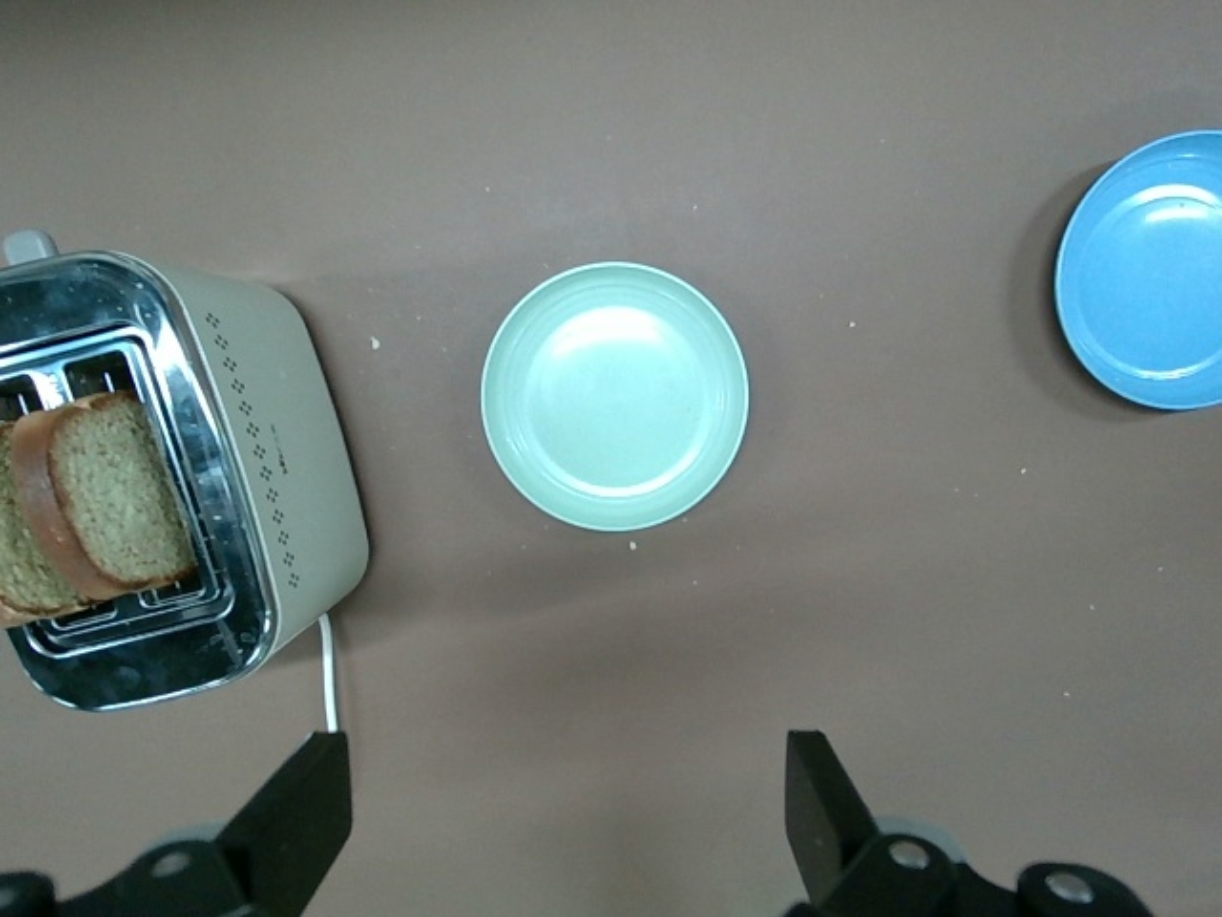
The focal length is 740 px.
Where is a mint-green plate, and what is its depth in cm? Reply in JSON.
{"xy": [613, 392], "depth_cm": 56.3}
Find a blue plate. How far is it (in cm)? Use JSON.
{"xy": [1138, 266], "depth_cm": 54.2}
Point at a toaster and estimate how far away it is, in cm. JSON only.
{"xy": [214, 352], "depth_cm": 41.1}
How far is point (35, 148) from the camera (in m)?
0.547
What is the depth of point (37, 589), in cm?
38.4
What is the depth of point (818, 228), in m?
0.552
